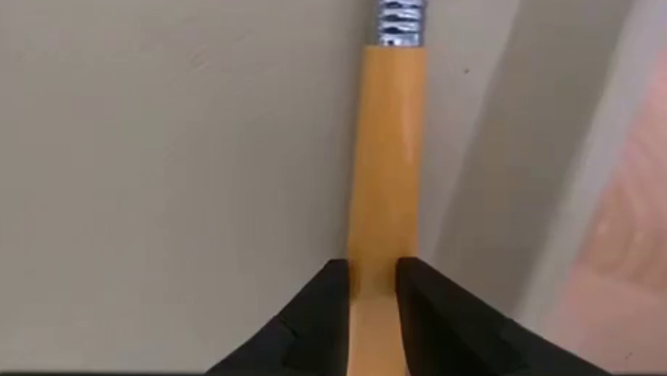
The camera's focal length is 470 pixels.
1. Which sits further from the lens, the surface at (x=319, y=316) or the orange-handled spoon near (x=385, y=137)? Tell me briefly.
The more distant is the orange-handled spoon near (x=385, y=137).
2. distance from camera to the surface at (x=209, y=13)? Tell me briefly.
94 mm or so.
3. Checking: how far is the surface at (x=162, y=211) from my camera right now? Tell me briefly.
Approximately 106 mm.
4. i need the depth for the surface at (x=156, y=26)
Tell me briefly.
It's roughly 94 mm from the lens.
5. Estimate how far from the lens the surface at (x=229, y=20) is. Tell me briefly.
Close to 95 mm.
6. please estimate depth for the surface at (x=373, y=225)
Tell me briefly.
107 mm, roughly.
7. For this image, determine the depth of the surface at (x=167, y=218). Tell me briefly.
It's 107 mm away.
